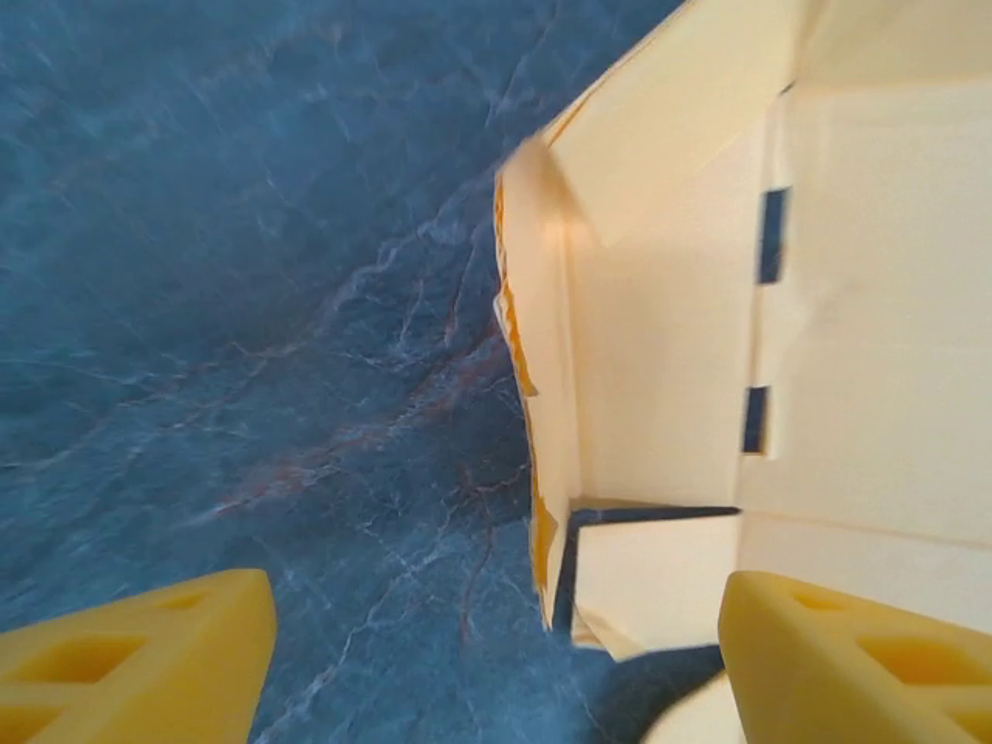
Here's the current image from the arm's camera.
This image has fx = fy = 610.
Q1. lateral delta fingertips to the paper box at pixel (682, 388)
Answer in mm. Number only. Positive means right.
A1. 43

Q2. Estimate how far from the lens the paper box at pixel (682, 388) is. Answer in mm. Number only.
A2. 141

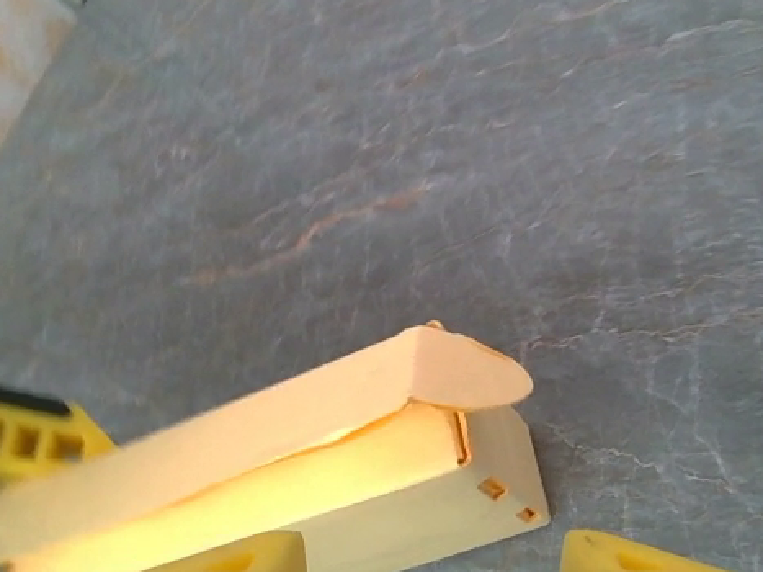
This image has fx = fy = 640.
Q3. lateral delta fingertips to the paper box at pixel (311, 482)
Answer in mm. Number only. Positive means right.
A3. -31

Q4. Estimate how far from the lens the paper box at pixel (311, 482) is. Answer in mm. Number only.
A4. 163

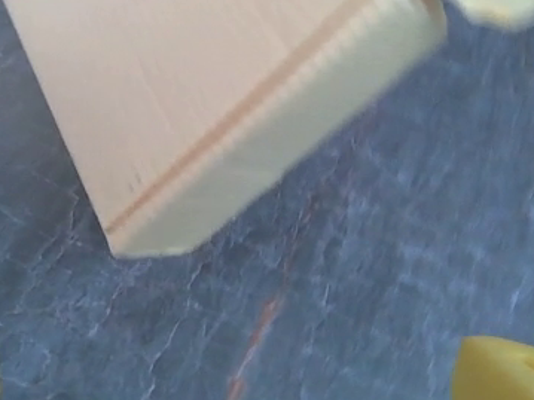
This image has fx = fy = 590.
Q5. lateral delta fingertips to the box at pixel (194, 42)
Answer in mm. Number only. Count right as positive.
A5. -8

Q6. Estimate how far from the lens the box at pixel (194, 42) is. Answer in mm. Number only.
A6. 152

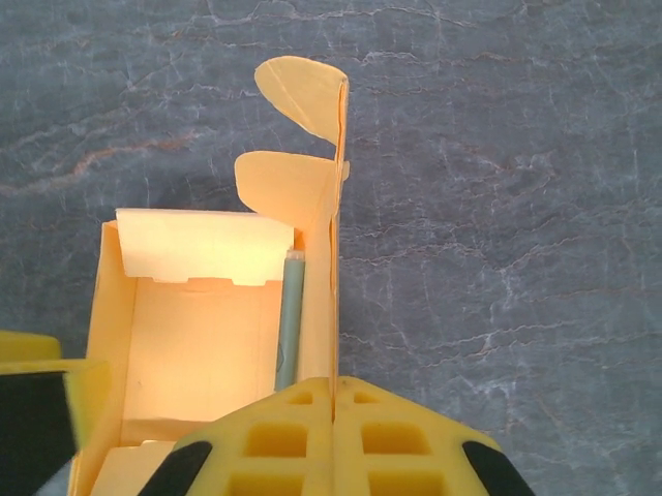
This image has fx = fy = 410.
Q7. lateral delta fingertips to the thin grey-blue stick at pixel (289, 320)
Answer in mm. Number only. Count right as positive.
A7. -27

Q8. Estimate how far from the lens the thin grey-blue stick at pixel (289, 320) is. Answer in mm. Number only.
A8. 237

